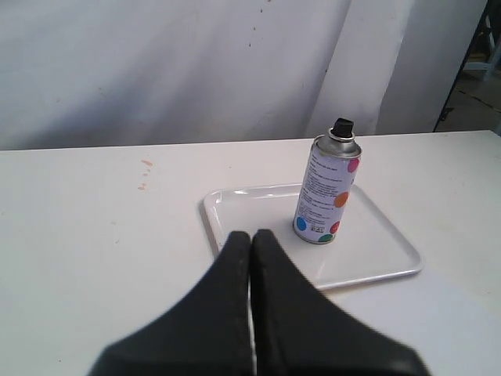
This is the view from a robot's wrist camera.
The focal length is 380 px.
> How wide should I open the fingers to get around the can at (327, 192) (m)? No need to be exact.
0.06 metres
